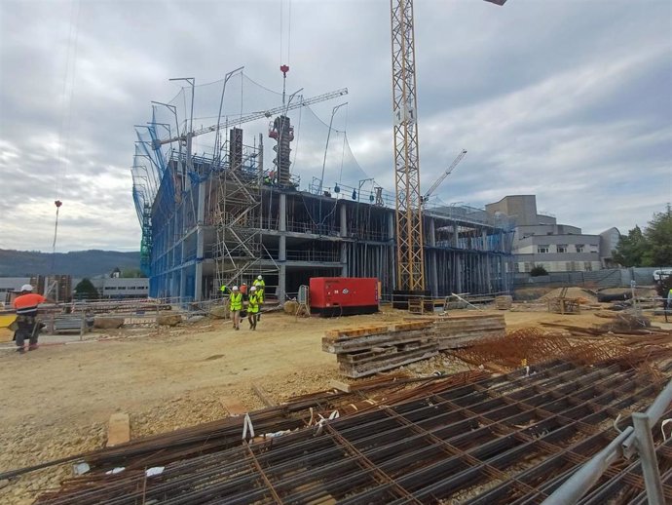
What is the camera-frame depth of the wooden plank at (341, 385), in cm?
550.0
